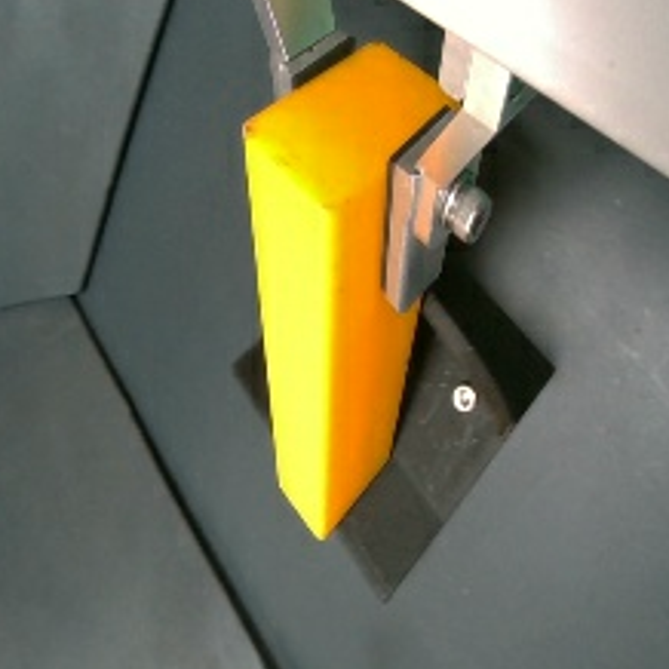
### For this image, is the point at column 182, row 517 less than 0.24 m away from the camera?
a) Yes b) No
b

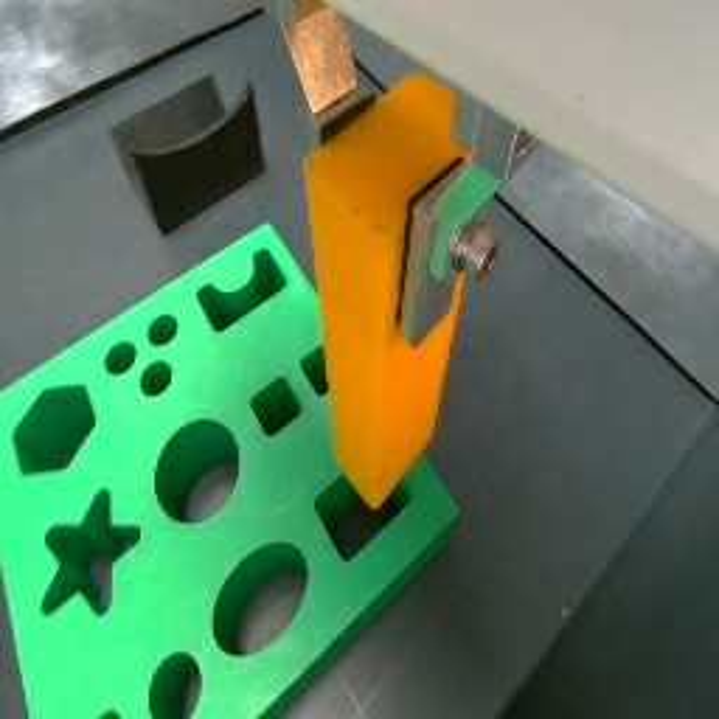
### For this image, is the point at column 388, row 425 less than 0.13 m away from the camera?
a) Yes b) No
b

